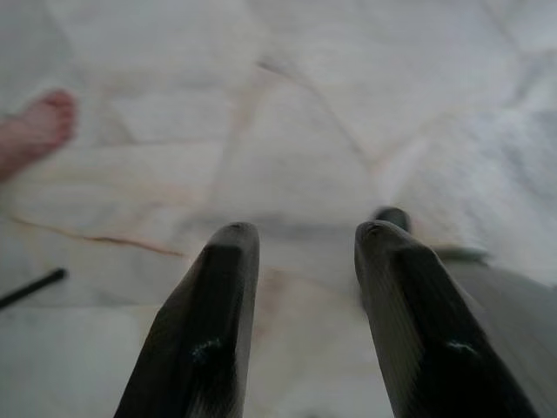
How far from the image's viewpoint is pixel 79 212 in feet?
2.630

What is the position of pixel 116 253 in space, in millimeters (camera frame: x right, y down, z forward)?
(-366, 99, 785)

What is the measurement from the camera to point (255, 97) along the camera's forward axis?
2.276 ft

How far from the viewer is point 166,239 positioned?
0.751 metres

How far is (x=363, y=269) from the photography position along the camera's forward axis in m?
0.094

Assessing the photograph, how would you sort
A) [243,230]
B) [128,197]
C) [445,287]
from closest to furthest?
[445,287] < [243,230] < [128,197]

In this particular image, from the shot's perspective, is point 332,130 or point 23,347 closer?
point 332,130

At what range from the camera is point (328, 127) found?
66.4 centimetres

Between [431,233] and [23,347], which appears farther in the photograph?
[23,347]

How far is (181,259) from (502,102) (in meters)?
0.676

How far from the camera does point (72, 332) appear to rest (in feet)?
2.661

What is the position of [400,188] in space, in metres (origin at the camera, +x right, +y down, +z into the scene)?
(0.217, -0.037, 0.650)

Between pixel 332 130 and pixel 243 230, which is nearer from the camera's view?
pixel 243 230

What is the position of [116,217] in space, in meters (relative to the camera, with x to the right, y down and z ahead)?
(-0.366, 0.018, 0.785)

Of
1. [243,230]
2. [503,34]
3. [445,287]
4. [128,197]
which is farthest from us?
[128,197]

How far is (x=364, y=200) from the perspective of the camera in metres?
0.660

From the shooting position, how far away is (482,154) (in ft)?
2.063

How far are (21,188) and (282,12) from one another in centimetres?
70.4

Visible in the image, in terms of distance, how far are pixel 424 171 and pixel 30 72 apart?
88.8 centimetres

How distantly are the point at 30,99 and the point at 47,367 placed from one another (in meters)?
0.621

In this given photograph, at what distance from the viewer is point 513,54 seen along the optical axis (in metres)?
0.626

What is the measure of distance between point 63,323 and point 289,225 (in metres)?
0.579

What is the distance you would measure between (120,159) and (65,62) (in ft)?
0.870
